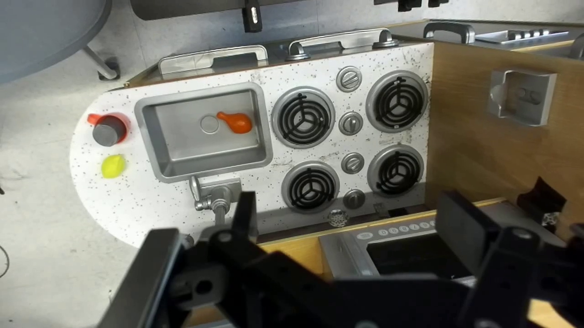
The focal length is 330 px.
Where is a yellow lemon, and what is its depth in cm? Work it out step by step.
Location: (113, 166)
Opposite edges: (101, 168), (125, 165)
Apparent size = √((125 - 101)² + (168 - 165)²) = 24 px
Real size ≈ 4.9 cm
Distance = focal length × real size / apparent size = 330 × 4.9 / 24 = 67.4 cm
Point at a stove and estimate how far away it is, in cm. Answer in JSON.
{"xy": [351, 142], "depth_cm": 70.6}
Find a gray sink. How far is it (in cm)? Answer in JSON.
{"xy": [187, 141], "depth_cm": 75.6}
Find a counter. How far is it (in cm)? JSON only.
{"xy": [142, 196], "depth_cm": 73.5}
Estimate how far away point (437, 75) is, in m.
0.656
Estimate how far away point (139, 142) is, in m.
0.688
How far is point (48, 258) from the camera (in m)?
1.384
